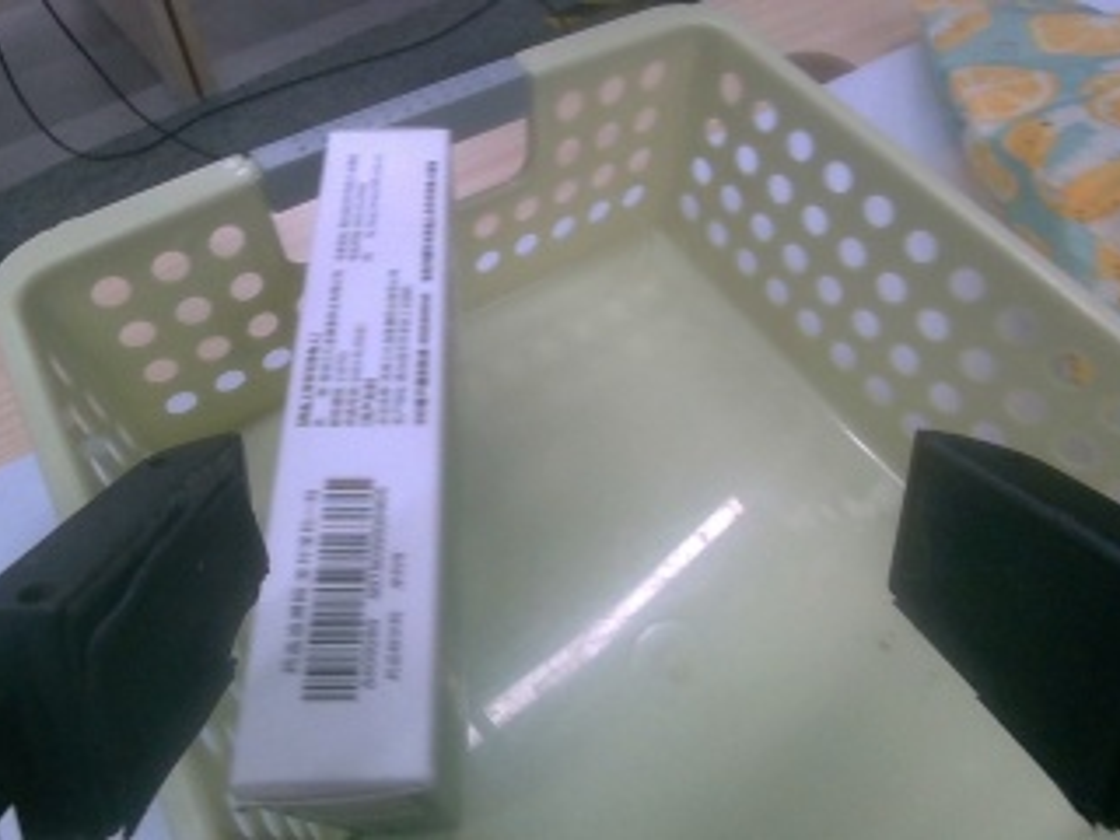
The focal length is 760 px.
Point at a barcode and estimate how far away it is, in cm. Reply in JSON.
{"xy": [348, 547], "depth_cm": 12.3}
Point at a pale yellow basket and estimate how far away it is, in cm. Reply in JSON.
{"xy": [743, 302], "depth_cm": 26.1}
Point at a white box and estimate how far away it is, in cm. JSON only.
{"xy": [337, 747], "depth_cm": 10.8}
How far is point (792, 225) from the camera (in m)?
0.228
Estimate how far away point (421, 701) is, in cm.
11.1
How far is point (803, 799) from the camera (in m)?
0.189
